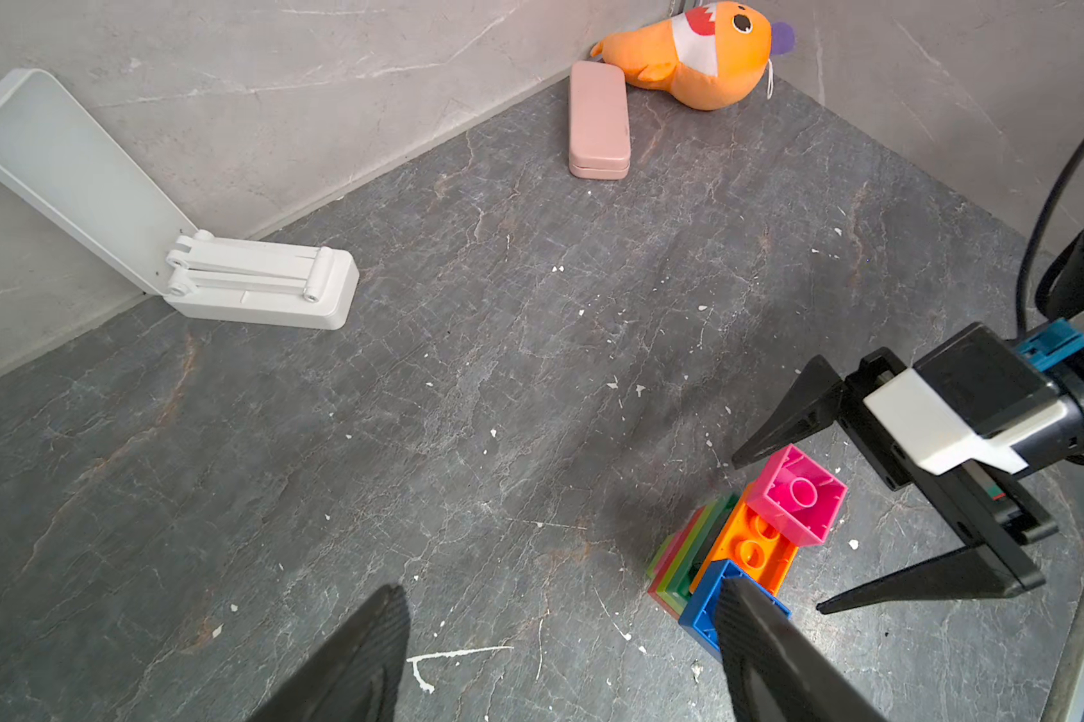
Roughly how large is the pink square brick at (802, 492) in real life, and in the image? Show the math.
True size: about 3.7 cm
Edge pixels: (775, 528), (821, 467)
Apparent size = sqrt((821 - 775)^2 + (528 - 467)^2) = 76 px
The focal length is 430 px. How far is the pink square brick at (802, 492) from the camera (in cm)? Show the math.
Distance = focal length * true size / apparent size = 430 * 3.7 / 76 = 20.9 cm
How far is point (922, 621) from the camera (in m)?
0.323
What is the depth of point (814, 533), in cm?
20.0
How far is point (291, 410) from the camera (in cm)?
34.8
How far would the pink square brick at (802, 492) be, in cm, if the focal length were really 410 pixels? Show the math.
Distance = focal length * true size / apparent size = 410 * 3.7 / 76 = 20.0 cm
